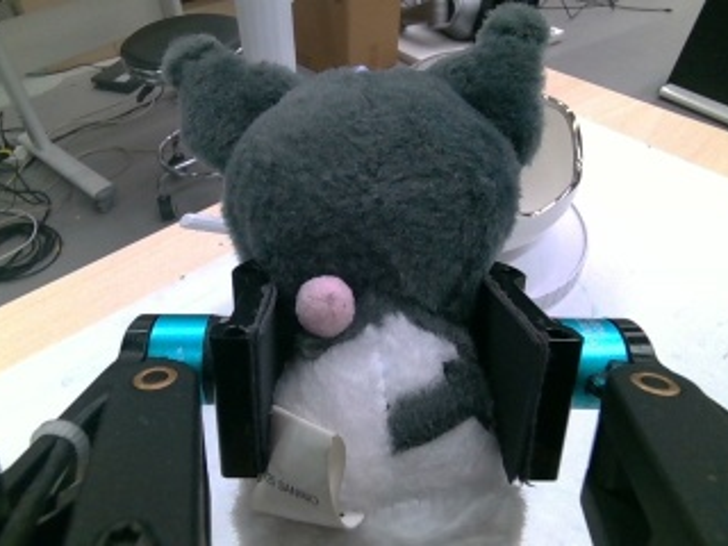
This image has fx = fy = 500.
point (108,32) to point (128,310) depth separation	45 inches
deeper of point (319,269) and point (92,260)	point (92,260)
point (642,392) distance from lens	3 inches
point (492,315) depth estimate	4 inches
camera-to-point (192,362) distance	3 inches
distance point (192,362) to point (108,32)	68 inches
